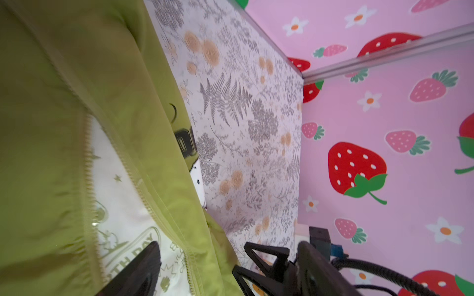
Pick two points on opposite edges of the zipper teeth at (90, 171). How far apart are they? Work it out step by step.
True size ≈ 11.8 cm
Edge pixels: (85, 115), (99, 267)
Size in the image = √((99 - 85)² + (267 - 115)²) = 153 px
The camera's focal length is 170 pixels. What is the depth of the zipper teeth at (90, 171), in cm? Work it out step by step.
Depth = focal length · true size / size in the image = 170 · 11.8 / 153 = 13.1 cm
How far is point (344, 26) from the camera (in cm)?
42.0
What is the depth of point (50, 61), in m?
0.12
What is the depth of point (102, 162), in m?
0.14
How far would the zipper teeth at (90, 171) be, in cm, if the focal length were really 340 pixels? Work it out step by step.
Depth = focal length · true size / size in the image = 340 · 11.8 / 153 = 26.2 cm
